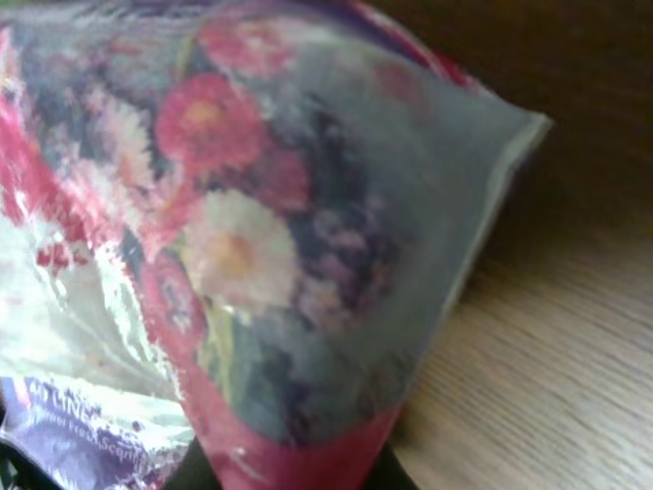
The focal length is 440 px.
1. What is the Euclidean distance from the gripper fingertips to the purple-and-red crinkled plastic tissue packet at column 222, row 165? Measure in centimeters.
Distance is 5.8 cm.
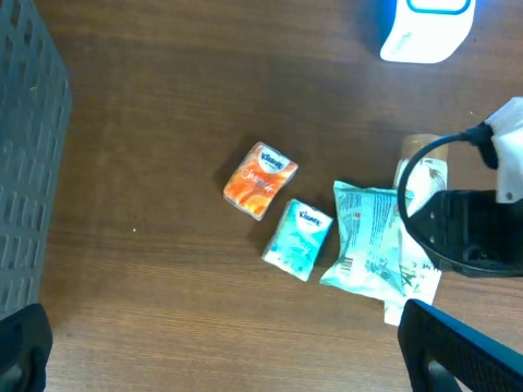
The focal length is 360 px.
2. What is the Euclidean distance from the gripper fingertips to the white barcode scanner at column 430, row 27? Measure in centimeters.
Distance is 45.0 cm.
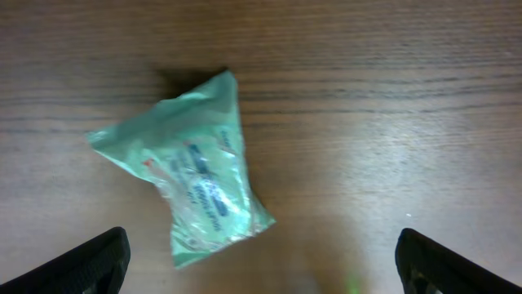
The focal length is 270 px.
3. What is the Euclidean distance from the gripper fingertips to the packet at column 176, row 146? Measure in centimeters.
Distance is 6.7 cm.
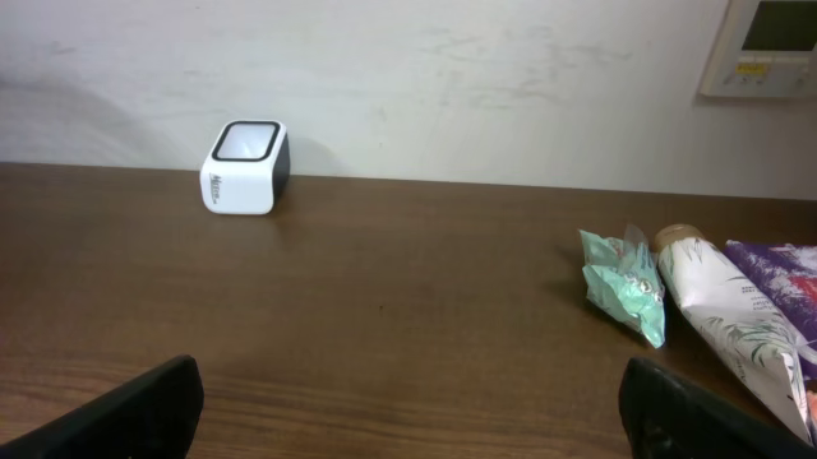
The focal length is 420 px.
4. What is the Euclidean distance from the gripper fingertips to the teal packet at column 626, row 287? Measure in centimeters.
Distance is 30.5 cm.
